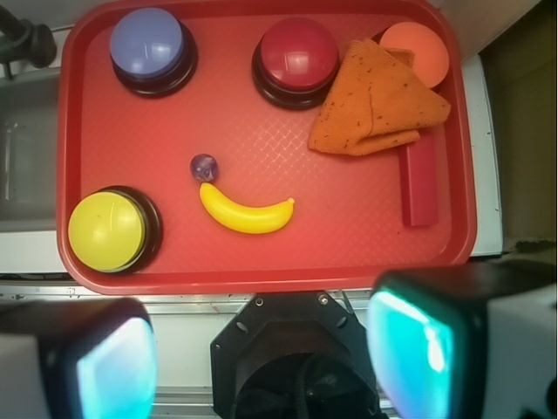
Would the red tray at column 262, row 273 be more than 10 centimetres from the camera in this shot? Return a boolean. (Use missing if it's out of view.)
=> True
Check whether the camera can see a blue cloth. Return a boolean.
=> False
